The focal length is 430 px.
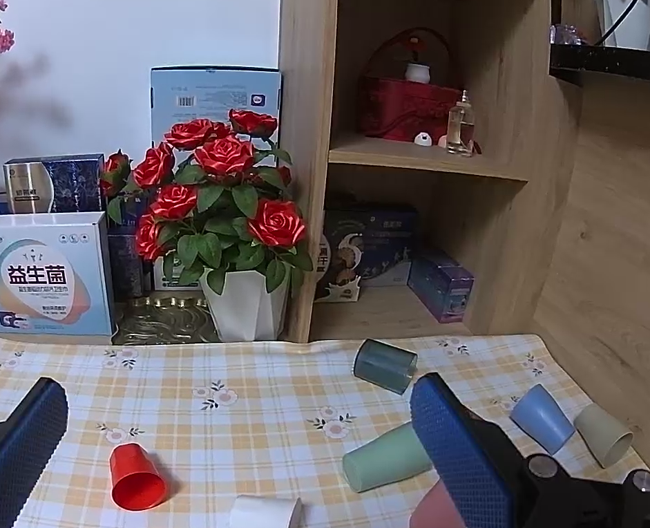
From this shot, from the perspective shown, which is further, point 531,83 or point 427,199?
point 427,199

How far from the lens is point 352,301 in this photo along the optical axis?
993 millimetres

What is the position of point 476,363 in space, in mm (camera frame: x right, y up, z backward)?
(302, -190, -778)

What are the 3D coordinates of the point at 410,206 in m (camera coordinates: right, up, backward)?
(0.219, 0.141, -1.054)

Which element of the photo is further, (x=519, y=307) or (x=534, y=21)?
(x=519, y=307)

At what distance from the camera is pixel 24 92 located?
0.74m

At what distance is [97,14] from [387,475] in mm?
1019

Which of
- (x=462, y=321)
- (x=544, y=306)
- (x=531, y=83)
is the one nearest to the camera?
(x=531, y=83)

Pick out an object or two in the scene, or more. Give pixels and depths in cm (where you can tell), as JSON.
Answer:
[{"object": "teal cup", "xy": [384, 365], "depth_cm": 66.7}, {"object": "blue cup", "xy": [542, 418], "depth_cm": 57.5}, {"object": "mint cup", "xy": [385, 458], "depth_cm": 48.0}, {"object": "white cup", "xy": [266, 520], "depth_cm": 37.6}, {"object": "beige cup", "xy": [603, 432]}, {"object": "red cup", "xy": [137, 477], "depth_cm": 42.6}]

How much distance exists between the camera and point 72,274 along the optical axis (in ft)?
2.20

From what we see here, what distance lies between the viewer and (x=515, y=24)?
69.0cm

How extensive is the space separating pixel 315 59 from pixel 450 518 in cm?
63.3

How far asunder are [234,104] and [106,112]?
0.30m

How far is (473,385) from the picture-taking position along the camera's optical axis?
715 mm

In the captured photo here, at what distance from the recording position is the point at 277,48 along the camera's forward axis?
862 mm

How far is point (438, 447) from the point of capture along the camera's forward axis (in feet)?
0.33

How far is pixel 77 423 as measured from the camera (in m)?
0.50

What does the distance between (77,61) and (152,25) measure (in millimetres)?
190
